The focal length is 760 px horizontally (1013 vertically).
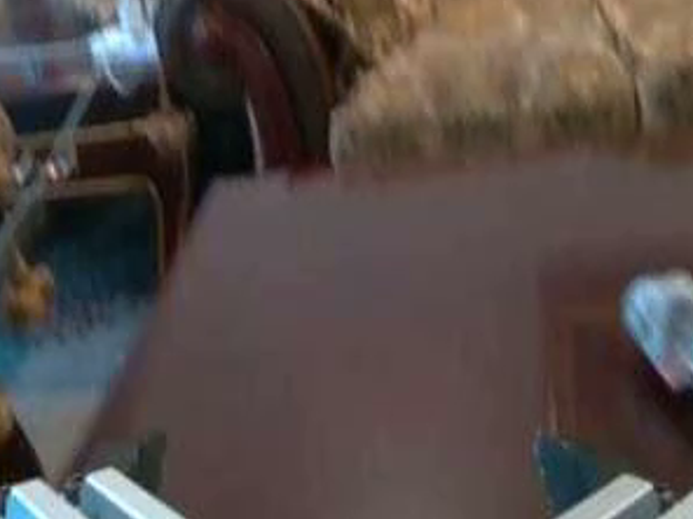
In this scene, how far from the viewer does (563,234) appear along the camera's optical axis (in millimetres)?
738

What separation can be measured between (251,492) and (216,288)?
263mm

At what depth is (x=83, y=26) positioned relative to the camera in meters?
1.740

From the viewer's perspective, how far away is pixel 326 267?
2.512 ft

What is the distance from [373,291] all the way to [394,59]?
2.525 ft

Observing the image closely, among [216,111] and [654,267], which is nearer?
[654,267]

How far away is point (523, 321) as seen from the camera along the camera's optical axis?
63.9cm

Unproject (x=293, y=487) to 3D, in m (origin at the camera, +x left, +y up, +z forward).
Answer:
(0.037, -0.117, 0.528)

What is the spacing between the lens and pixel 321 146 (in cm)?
139.0

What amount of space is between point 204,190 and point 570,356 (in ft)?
3.472

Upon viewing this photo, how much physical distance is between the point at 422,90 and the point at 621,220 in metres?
0.639

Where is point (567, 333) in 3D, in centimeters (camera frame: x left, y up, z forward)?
(-17.6, -4.3, 61.8)

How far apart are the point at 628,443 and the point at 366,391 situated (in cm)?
19.1

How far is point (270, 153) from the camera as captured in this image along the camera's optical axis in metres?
1.408

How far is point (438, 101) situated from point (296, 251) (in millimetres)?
579

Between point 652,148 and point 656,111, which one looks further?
point 656,111

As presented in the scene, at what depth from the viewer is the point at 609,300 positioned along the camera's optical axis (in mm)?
644

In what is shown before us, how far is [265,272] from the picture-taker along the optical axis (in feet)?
2.562

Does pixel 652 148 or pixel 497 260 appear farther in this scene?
pixel 652 148

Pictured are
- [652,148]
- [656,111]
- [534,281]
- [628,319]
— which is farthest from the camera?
[656,111]

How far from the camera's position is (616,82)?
126.7 centimetres

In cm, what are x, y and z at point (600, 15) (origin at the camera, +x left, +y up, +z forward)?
(-49.4, 36.0, 148.6)

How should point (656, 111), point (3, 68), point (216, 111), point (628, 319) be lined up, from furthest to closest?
point (3, 68), point (216, 111), point (656, 111), point (628, 319)
